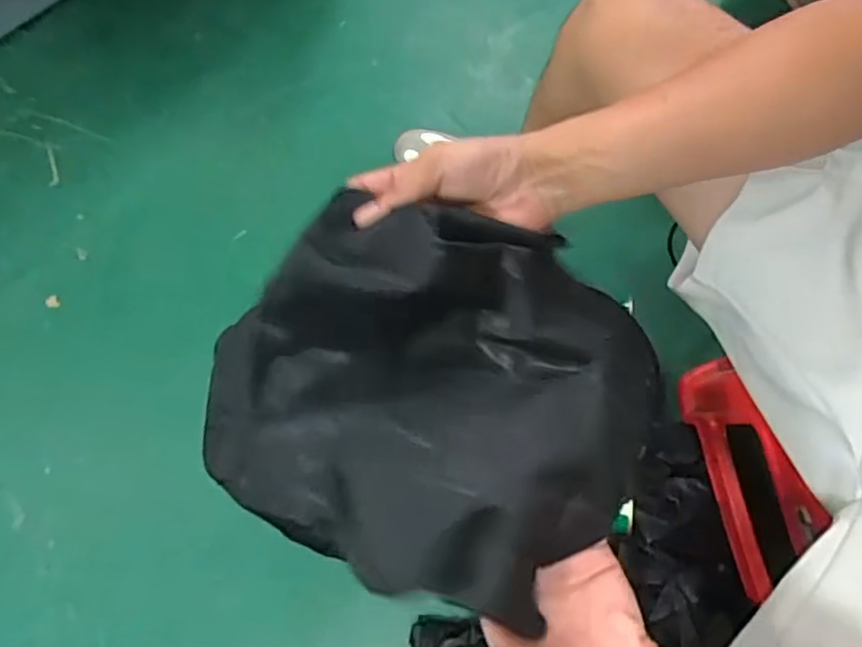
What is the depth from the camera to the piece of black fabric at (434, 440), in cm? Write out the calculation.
Edges: (264, 287), (615, 518)
Physical span across the line of sight ≈ 24.4 cm
Span in pixels = √((615 − 264)² + (518 − 287)²) = 420 px
Focal length ≈ 660 px
Depth = focal length × physical span ÷ span in pixels = 660 × 24.4 ÷ 420 = 38.3 cm
